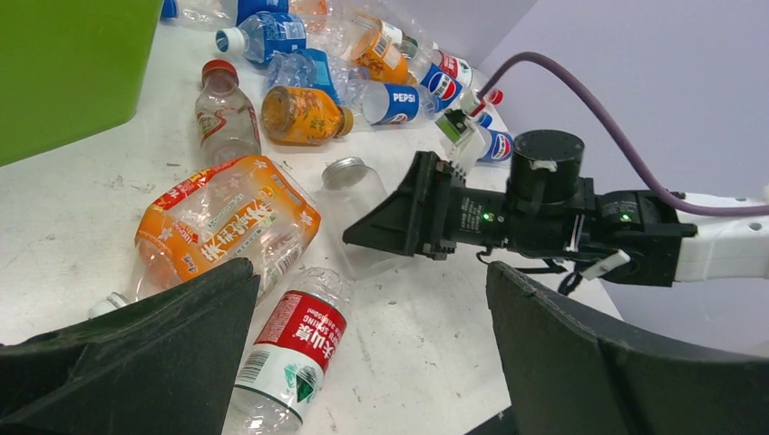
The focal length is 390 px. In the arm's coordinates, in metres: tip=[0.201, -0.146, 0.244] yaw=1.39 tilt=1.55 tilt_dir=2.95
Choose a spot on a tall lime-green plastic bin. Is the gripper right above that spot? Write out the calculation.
Tall lime-green plastic bin: at (75, 43)
Spot straight below the gripper: (215, 397)
Offset right in the image ≈ -0.177 m
Offset up in the image ≈ 0.188 m
Image right, in the arm's axes = (cos(yaw), sin(yaw)) = (cos(1.39), sin(1.39)) = (0.180, 0.984)
Image up, in the arm's axes = (-sin(yaw), cos(yaw)) = (-0.984, 0.180)
Move = offset right · image right + offset up · image up = -0.177 · (0.180, 0.984) + 0.188 · (-0.984, 0.180) = (-0.217, -0.140) m
New position = tip + move = (0.201, -0.146) + (-0.217, -0.140) = (-0.016, -0.286) m
Distance to move = √((-0.217)² + (-0.140)²) = 0.258 m
Lined up (within 0.02 m)? 0.258 ≥ 0.02, so no
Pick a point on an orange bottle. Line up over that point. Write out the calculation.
Orange bottle: at (306, 120)
Spot straight below the gripper: (215, 397)
Offset right in the image ≈ 0.011 m
Offset up in the image ≈ 0.299 m
Image right, in the arm's axes = (cos(yaw), sin(yaw)) = (cos(1.39), sin(1.39)) = (0.180, 0.984)
Image up, in the arm's axes = (-sin(yaw), cos(yaw)) = (-0.984, 0.180)
Move = offset right · image right + offset up · image up = 0.011 · (0.180, 0.984) + 0.299 · (-0.984, 0.180) = (-0.292, 0.065) m
New position = tip + move = (0.201, -0.146) + (-0.292, 0.065) = (-0.091, -0.081) m
Distance to move = √((-0.292)² + 0.065²) = 0.299 m
Lined up before the move (within 0.02 m)? 0.299 ≥ 0.02, so no
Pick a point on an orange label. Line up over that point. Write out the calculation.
Orange label: at (260, 199)
Spot straight below the gripper: (215, 397)
Offset right in the image ≈ -0.017 m (measured in the arm's xy plane; from this camera angle, the point appears right of the landing spot)
Offset up in the image ≈ 0.153 m
Image right, in the arm's axes = (cos(yaw), sin(yaw)) = (cos(1.39), sin(1.39)) = (0.180, 0.984)
Image up, in the arm's axes = (-sin(yaw), cos(yaw)) = (-0.984, 0.180)
Move = offset right · image right + offset up · image up = -0.017 · (0.180, 0.984) + 0.153 · (-0.984, 0.180) = (-0.154, 0.011) m
New position = tip + move = (0.201, -0.146) + (-0.154, 0.011) = (0.047, -0.135) m
Distance to move = √((-0.154)² + 0.011²) = 0.154 m
Lined up before the move (within 0.02 m)? 0.154 ≥ 0.02, so no
